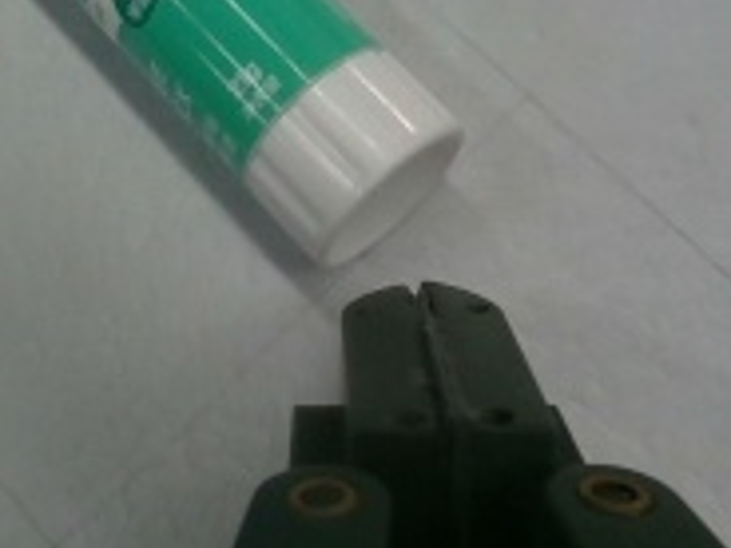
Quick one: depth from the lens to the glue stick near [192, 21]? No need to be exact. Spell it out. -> Four inches.
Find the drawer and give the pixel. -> No drawer in this image.
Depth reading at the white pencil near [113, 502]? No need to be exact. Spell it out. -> Not in the image.
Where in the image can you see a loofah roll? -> Not visible.
